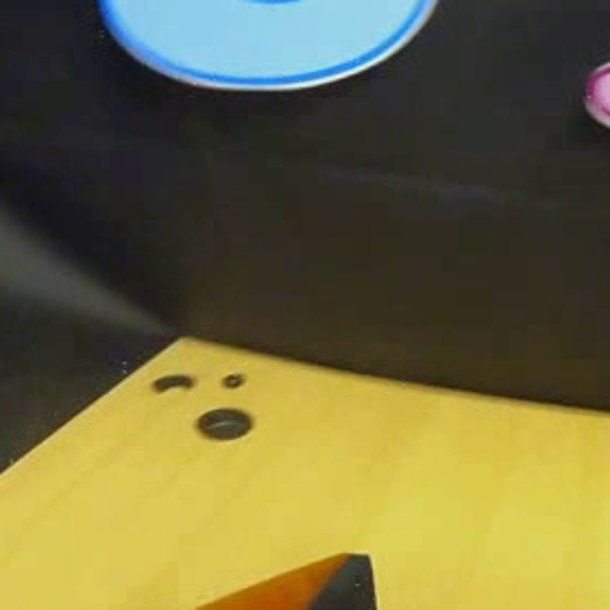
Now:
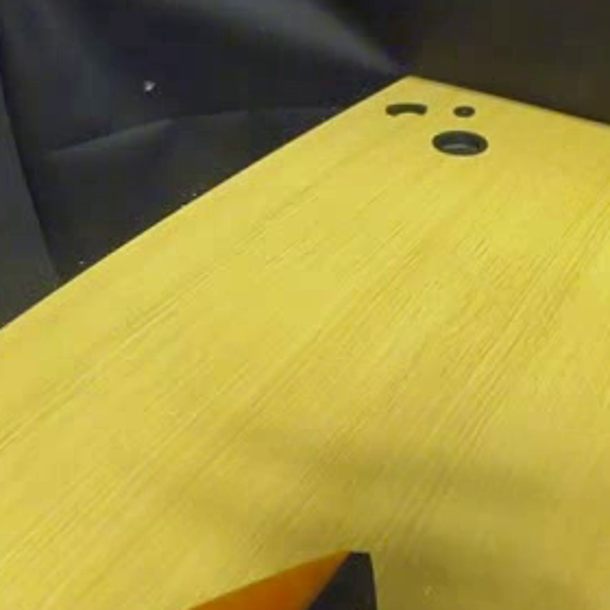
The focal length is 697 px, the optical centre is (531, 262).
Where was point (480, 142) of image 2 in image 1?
[247, 420]
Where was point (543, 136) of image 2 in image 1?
[313, 404]
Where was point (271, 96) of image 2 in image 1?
[49, 363]
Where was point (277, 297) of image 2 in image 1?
out of view
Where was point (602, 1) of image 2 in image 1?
[335, 259]
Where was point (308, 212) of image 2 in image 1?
[66, 522]
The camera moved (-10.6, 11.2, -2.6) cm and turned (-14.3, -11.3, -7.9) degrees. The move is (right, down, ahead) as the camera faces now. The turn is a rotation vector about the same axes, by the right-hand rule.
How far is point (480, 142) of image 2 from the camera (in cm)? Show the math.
Same point in image 1: (247, 420)
Lens distortion: too large to triangulate
Estimated depth ≈ 68.5 cm
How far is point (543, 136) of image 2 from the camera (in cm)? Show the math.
Same point in image 1: (313, 404)
Lens distortion: too large to triangulate
Estimated depth ≈ 72.5 cm
